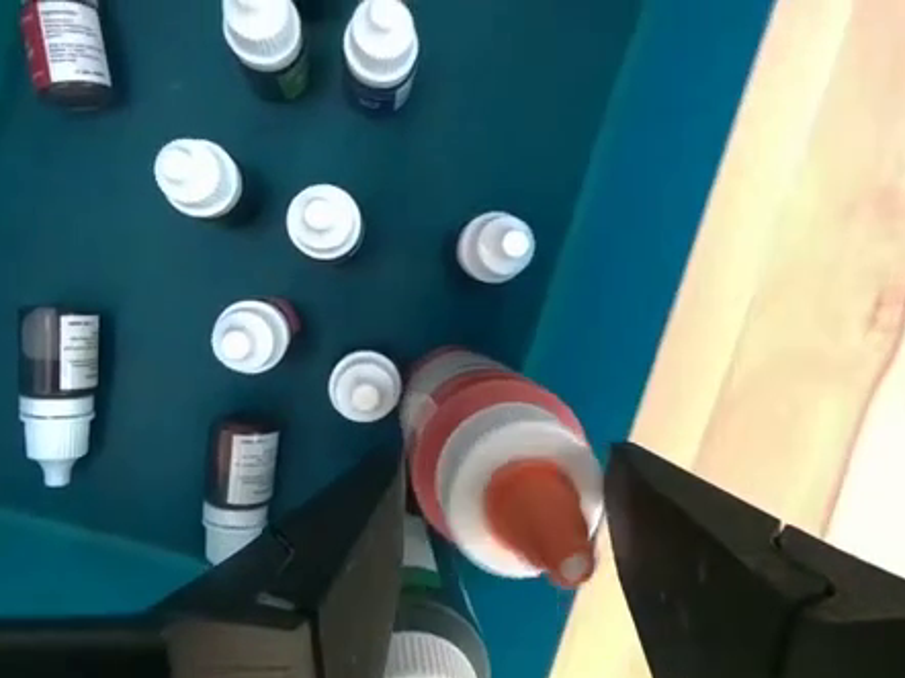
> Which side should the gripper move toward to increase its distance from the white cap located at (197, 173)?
right
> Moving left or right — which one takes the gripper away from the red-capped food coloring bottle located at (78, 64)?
right
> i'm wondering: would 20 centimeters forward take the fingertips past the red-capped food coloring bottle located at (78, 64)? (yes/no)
Yes
